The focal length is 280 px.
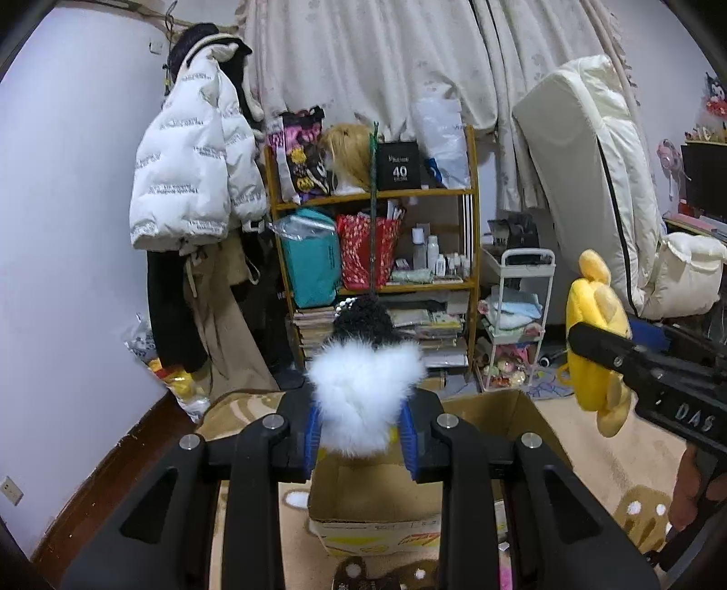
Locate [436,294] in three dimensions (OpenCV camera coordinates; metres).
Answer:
(0.286, -0.007, 1.012)

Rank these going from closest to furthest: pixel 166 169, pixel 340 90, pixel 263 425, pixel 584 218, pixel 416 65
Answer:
pixel 263 425 < pixel 166 169 < pixel 584 218 < pixel 416 65 < pixel 340 90

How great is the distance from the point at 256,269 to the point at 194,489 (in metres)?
1.078

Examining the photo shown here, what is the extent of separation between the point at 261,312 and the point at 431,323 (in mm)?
679

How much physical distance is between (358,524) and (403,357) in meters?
0.168

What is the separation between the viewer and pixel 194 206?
22.90 inches

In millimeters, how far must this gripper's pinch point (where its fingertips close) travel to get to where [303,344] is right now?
961

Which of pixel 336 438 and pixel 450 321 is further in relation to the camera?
pixel 450 321

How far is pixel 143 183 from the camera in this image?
506mm

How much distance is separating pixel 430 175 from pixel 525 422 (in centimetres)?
82.6

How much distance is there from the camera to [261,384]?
1.012 meters

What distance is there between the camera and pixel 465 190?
806 mm

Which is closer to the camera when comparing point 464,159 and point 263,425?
point 263,425

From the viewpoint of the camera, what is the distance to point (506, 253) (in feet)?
2.378

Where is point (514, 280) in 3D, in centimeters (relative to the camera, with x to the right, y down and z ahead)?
(59.7, -6.0, 96.6)

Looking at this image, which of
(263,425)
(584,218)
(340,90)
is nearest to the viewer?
(263,425)

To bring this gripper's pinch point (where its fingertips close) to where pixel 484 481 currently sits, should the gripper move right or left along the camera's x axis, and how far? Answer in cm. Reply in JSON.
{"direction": "right", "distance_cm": 3.1}

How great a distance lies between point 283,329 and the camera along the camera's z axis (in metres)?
1.151

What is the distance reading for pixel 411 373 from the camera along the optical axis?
0.318 ft

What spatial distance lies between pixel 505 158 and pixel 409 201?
0.449 metres

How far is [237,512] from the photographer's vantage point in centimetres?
4.2

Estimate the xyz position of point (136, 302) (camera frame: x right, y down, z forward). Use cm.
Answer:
(-87.8, 2.3, 84.9)

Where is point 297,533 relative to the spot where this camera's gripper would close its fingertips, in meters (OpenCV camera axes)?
(-0.071, 0.241, 0.103)

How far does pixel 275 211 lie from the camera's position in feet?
2.934

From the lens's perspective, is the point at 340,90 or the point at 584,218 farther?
the point at 340,90

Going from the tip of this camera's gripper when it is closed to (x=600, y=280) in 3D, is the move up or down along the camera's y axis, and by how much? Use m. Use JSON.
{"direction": "up", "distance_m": 0.045}

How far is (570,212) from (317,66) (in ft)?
3.619
